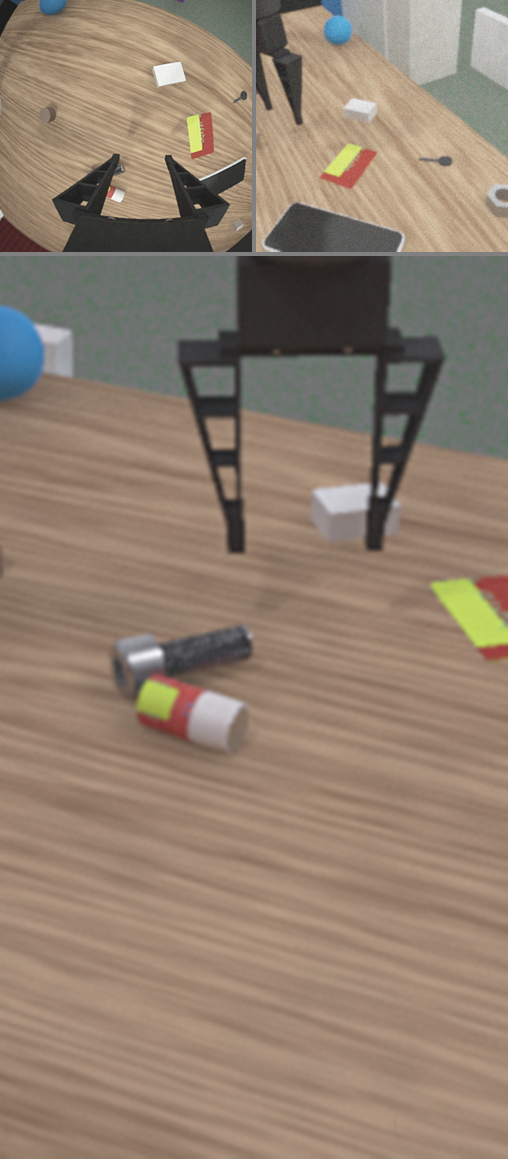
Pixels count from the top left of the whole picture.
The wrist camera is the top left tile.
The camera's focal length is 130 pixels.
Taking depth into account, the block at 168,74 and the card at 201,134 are 12.8 cm apart.
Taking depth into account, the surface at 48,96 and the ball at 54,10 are 19.5 cm apart.
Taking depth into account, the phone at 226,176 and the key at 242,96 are 18.8 cm apart.
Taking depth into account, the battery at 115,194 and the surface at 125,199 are 4.4 cm apart.
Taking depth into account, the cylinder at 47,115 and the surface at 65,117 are 3.7 cm apart.
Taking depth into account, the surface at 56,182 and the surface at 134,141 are 22.7 cm apart.
